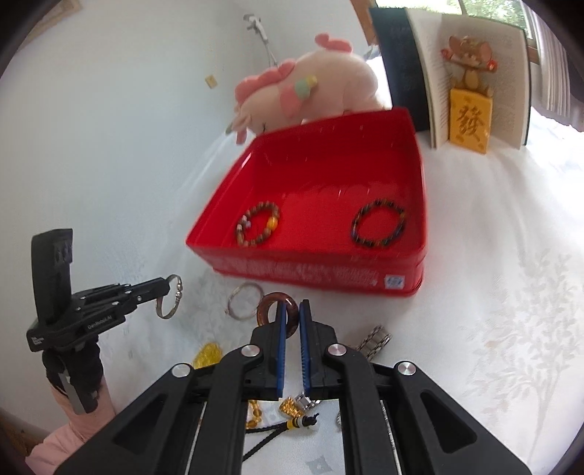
Input: From the camera, how far is the spot at x=353, y=181, in cm? Just the number.
Output: 28.8
Input: From the camera, how far is the spot at x=181, y=155, in cm? Just the number.
Output: 114.9
Input: From the camera, how far is the spot at x=363, y=275, in cm? Just the number.
Output: 16.4
Input: From the camera, how far is the spot at x=336, y=154, in cm? Just the number.
Output: 33.7
Input: From the camera, how far is the spot at x=179, y=350, in cm? Just the number.
Output: 23.7
Input: From the camera, how far is the spot at x=342, y=153, in cm? Just the number.
Output: 33.1
